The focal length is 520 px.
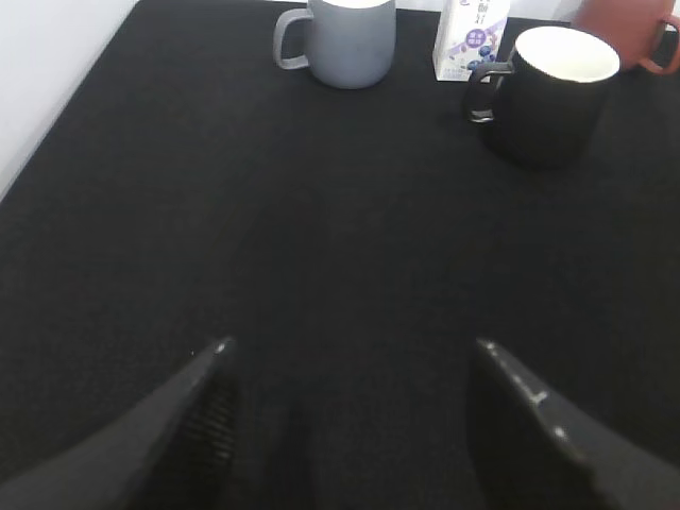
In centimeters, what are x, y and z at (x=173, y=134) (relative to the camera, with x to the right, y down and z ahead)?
(-14.3, -8.8, 45.0)

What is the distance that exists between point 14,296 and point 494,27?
45.2cm

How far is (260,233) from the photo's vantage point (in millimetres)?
378

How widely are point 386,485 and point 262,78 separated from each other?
0.39 meters

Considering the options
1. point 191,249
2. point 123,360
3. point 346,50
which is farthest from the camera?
point 346,50

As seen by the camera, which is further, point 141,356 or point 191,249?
point 191,249

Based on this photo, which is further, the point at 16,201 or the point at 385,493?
the point at 16,201

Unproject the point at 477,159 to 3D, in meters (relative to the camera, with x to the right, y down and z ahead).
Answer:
(0.117, -0.066, 0.446)

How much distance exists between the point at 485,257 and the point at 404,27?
346mm

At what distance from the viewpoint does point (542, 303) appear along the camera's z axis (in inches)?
13.71

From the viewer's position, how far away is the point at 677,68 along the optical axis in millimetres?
561

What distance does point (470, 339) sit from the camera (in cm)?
32.7

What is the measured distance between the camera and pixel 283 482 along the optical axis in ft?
0.87

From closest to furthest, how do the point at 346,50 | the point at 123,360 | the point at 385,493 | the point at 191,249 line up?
the point at 385,493
the point at 123,360
the point at 191,249
the point at 346,50

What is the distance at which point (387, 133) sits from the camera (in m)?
0.47

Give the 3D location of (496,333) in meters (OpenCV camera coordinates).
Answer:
(0.099, 0.060, 0.331)

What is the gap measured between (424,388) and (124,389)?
0.17 meters

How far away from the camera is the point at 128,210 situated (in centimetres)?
38.7

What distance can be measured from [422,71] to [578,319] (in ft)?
1.01

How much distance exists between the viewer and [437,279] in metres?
0.36

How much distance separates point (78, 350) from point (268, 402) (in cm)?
11.8

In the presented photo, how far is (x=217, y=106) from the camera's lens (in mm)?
480
